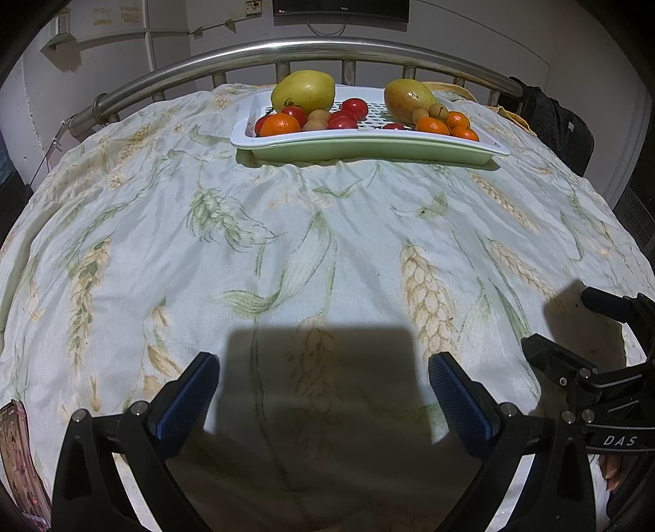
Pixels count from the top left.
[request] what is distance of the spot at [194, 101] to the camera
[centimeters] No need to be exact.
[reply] around 32 centimeters
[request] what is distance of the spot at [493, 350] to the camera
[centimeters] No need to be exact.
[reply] around 11 centimeters
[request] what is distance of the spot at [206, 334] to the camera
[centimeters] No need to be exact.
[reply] around 11 centimeters
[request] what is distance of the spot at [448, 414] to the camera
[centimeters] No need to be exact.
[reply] around 8 centimeters
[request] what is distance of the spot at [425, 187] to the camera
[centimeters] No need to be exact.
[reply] around 19 centimeters
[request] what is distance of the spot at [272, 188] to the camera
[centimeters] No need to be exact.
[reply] around 18 centimeters
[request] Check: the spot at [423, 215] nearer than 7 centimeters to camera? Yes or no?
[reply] no
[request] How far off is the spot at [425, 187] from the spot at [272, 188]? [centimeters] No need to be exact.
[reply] around 13 centimeters
